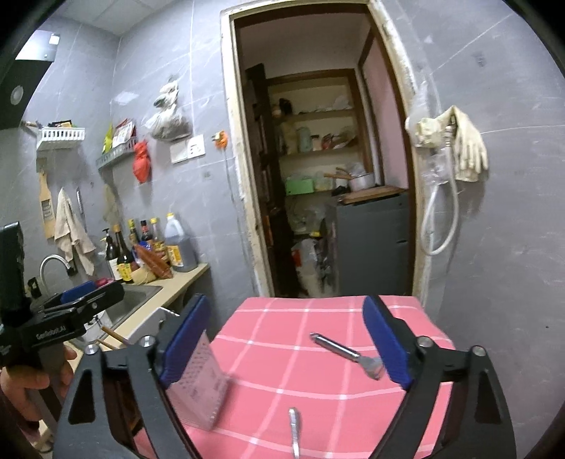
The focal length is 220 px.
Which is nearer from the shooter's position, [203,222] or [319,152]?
[203,222]

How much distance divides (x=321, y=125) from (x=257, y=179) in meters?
1.406

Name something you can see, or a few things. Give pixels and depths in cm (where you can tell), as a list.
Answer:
- steel peeler [345,353]: 33.8 cm
- loose metal utensil handle [294,430]
- perforated metal utensil caddy [198,384]: 22.7 cm

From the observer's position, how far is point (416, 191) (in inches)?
29.98

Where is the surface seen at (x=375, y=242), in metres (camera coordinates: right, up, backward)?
(0.525, -0.023, -1.163)

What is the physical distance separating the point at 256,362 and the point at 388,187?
4.085 ft

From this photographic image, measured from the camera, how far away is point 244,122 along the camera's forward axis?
781 millimetres

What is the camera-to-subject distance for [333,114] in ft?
6.085

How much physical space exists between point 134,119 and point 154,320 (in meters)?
1.059

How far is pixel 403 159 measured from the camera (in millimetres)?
1204

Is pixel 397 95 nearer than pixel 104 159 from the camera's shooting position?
Yes

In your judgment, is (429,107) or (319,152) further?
(319,152)

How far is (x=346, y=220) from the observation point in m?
1.148

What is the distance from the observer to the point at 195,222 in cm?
88.5

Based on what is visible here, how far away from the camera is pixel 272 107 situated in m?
1.848

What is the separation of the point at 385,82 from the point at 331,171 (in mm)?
1047

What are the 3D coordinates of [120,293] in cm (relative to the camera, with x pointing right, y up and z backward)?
(-14.9, -5.1, -15.3)

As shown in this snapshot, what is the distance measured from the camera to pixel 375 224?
3.732 feet
